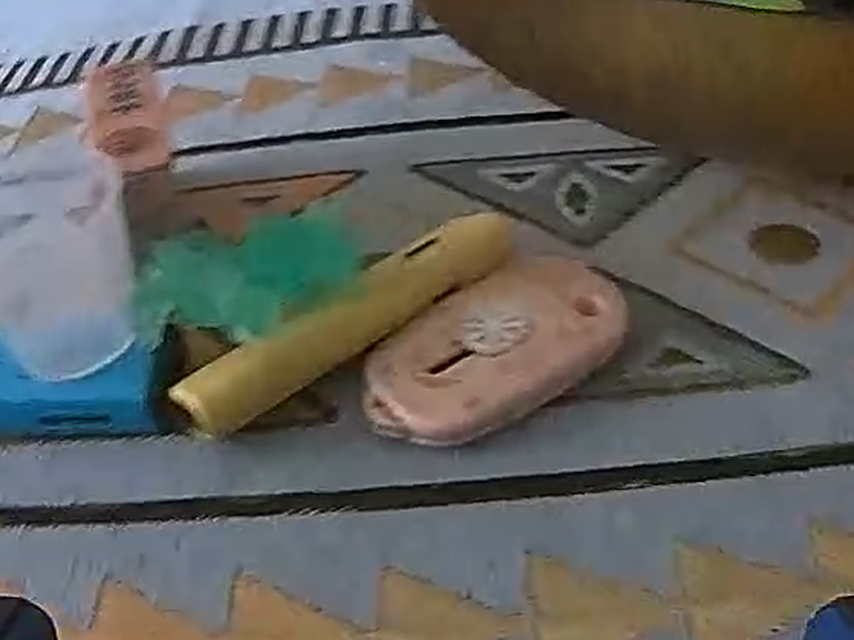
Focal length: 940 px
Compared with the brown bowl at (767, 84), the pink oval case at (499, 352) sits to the left in the photo.
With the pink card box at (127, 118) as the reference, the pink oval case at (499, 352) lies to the right in the picture.
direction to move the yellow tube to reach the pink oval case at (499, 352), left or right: right
